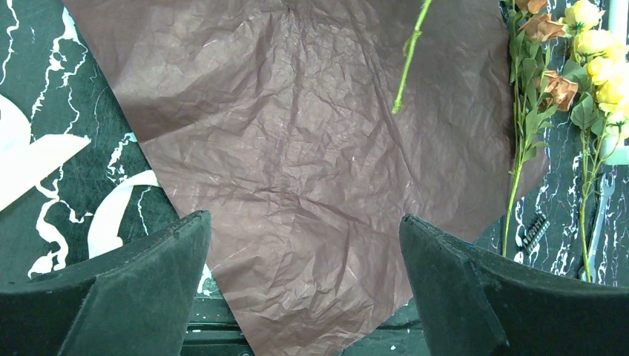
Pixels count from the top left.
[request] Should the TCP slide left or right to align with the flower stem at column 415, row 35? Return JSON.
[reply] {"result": "right"}
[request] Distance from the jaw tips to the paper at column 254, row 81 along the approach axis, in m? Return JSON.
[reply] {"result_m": 0.206}
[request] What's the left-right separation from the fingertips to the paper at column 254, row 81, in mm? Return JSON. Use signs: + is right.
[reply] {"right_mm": -53}
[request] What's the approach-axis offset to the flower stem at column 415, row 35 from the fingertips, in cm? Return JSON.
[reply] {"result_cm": 32.7}
